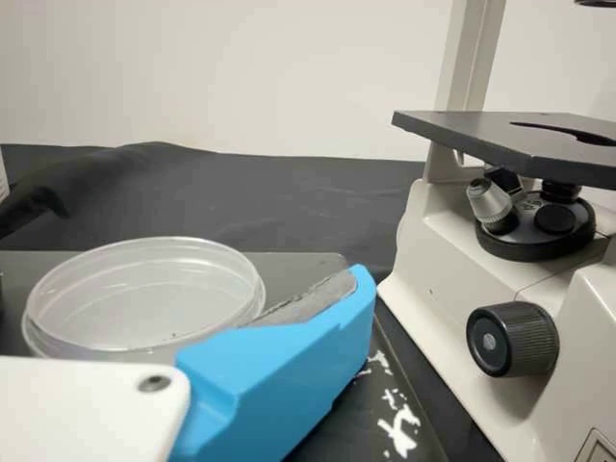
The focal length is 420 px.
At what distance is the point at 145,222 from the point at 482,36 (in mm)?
488

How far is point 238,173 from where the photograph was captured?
2.844ft

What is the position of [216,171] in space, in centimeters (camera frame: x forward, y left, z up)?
(87.3, 19.3, 12.2)

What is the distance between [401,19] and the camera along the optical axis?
966mm

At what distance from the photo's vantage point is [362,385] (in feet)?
0.50

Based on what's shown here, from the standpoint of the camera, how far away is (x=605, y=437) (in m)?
0.22

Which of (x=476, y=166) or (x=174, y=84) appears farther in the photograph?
(x=174, y=84)

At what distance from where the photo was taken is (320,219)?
0.66 metres

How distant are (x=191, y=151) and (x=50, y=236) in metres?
0.52

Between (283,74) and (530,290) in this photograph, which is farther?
(283,74)

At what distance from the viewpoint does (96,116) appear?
1.08m

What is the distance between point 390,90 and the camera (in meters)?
1.03

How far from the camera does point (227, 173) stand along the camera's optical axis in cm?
86.3

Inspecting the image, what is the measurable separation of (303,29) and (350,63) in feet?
0.44

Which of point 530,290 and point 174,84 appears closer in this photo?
point 530,290

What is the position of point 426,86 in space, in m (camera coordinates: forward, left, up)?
(1.032, -0.289, 0.353)

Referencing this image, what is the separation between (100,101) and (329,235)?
79.0 centimetres
